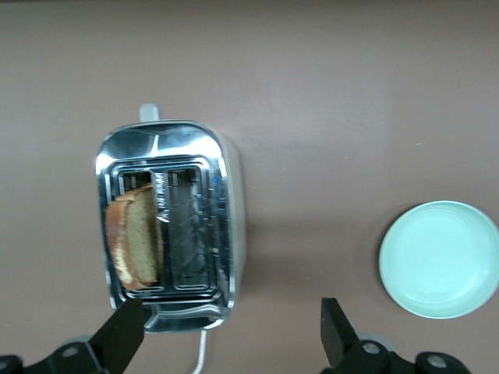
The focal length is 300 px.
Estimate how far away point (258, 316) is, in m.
0.536
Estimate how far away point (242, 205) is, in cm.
50.6
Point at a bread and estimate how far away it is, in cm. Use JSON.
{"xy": [132, 225], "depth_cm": 31.4}
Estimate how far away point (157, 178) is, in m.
0.336
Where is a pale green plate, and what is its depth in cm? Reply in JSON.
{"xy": [439, 255], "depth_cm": 50.7}
